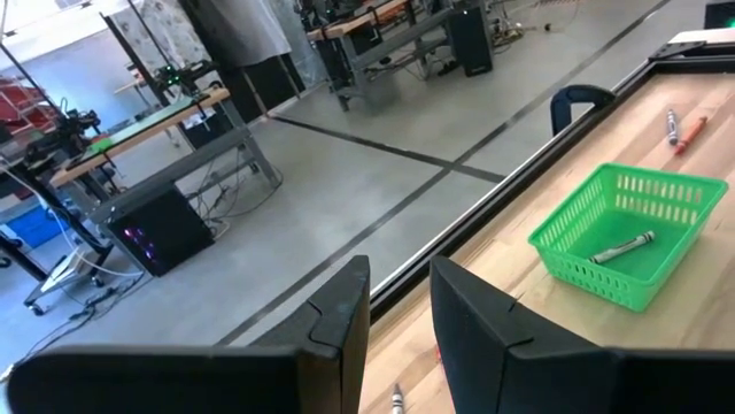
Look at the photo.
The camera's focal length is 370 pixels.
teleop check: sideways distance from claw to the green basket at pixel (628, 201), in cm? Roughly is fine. Centering the tool tip on the green basket at pixel (628, 201) calls for a sideways translation of 28 cm right.
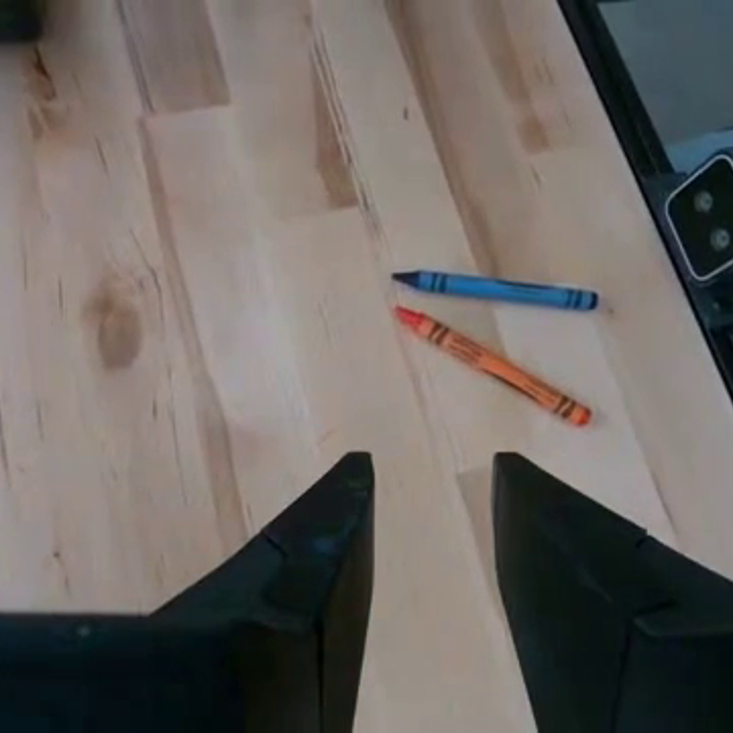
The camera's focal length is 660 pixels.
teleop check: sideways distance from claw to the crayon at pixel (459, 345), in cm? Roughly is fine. Centering the tool tip on the crayon at pixel (459, 345) calls for a sideways translation of 2 cm right.
